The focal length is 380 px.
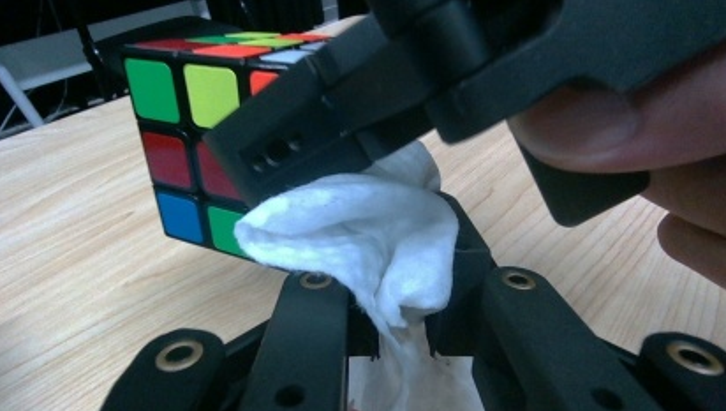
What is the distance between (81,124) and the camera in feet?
1.108

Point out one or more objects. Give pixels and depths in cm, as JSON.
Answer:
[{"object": "bunched white wipe", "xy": [365, 235], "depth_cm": 9.5}]

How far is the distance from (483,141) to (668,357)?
0.219m

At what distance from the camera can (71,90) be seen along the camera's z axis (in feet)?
5.190

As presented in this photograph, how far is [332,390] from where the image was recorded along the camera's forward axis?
0.197 ft

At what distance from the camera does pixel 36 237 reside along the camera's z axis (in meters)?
0.228

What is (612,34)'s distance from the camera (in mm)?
34

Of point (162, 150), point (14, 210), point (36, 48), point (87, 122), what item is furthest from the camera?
point (36, 48)

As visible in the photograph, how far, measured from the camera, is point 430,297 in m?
0.087

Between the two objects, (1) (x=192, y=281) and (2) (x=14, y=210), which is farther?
(2) (x=14, y=210)

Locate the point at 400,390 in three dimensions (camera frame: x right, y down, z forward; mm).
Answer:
(10, 48, 98)

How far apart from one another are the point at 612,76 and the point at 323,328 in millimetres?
62

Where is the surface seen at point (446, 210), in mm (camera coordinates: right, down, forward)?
(21, 1, 98)

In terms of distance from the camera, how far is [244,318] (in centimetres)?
17.6

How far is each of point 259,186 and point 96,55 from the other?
106.0cm

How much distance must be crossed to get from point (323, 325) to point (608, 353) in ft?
0.170

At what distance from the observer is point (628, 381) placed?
6.1 cm

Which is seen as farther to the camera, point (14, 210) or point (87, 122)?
point (87, 122)
